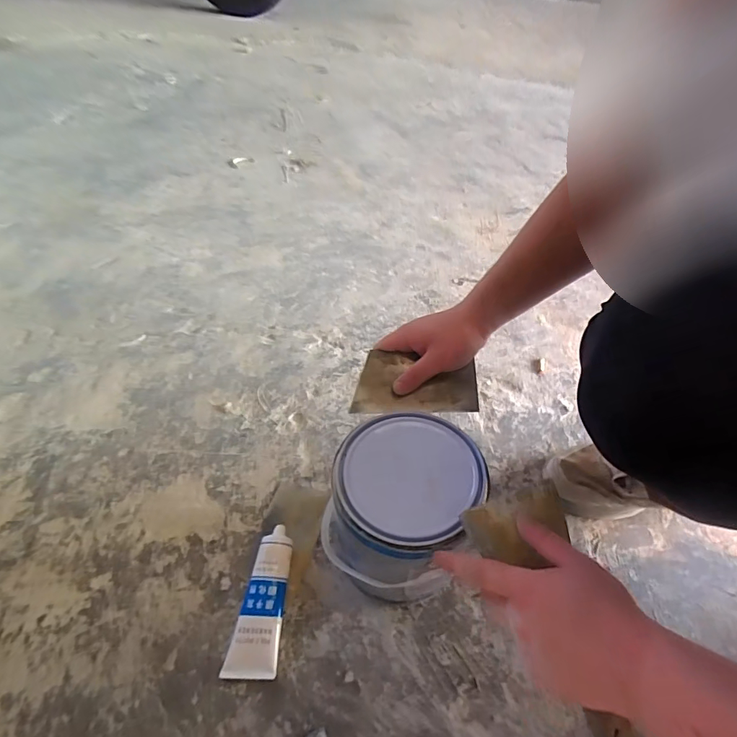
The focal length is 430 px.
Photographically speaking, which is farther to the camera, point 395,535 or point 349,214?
point 349,214

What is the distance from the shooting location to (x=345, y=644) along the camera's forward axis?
45.3 cm

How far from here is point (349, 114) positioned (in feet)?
5.300

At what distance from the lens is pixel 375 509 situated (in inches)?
15.48

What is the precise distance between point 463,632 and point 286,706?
192 mm

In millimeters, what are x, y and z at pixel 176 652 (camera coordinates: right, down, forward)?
(-193, 291, 454)

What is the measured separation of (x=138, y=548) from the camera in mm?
532

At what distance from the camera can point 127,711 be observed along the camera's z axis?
42.2 cm

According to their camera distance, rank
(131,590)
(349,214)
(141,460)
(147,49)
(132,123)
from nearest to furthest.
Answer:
(131,590) < (141,460) < (349,214) < (132,123) < (147,49)

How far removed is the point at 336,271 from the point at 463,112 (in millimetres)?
1281

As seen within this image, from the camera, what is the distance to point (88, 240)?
98.8 cm

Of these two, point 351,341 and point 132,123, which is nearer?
point 351,341

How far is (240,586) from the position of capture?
49.9cm

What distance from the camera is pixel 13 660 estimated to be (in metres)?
0.456

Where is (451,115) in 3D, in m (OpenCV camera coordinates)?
(0.339, -0.998, 1.715)

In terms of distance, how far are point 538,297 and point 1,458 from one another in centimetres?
71.0

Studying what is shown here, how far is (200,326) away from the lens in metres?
0.796

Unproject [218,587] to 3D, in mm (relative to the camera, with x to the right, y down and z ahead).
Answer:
(-165, 247, 498)

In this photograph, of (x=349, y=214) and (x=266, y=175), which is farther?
(x=266, y=175)

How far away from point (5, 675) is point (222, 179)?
1.091 m

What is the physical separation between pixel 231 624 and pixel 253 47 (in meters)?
2.483

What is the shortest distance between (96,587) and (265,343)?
1.343ft

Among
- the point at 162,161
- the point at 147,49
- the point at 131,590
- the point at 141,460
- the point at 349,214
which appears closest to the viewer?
the point at 131,590
